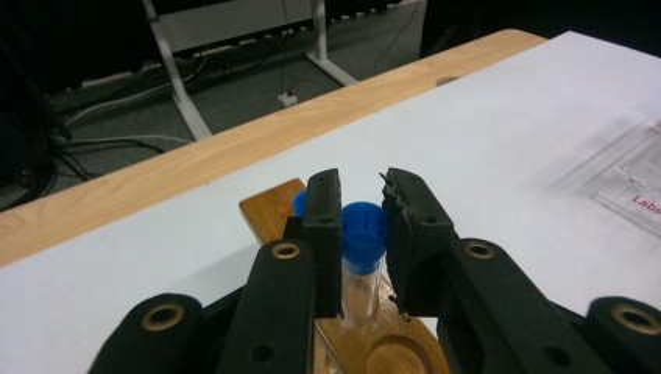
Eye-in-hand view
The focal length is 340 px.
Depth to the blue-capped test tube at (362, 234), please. Looks like 90 mm.
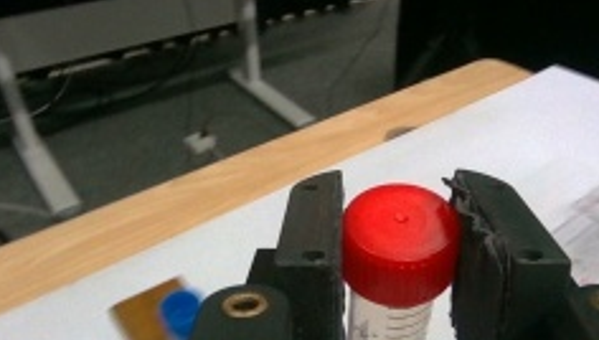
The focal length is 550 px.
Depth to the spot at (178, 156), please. Looks like 1684 mm.
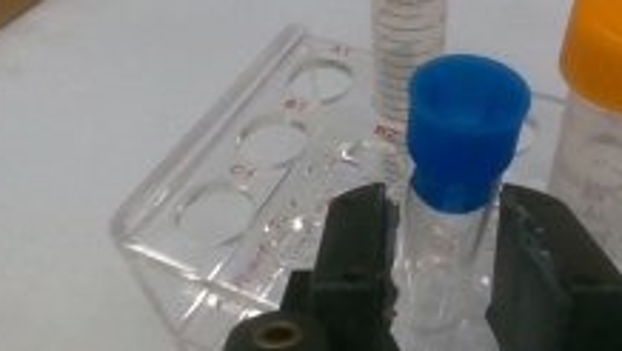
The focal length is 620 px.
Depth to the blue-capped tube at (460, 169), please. Looks like 68 mm.
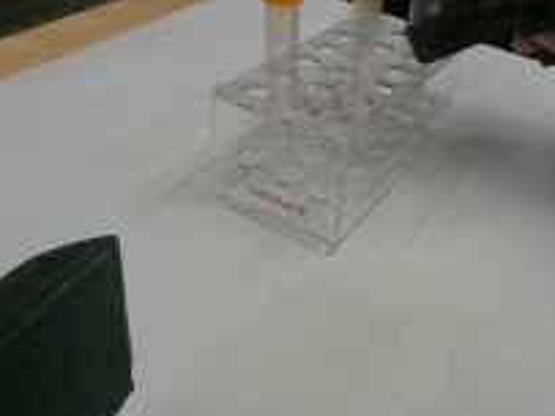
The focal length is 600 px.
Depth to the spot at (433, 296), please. Looks like 297 mm.
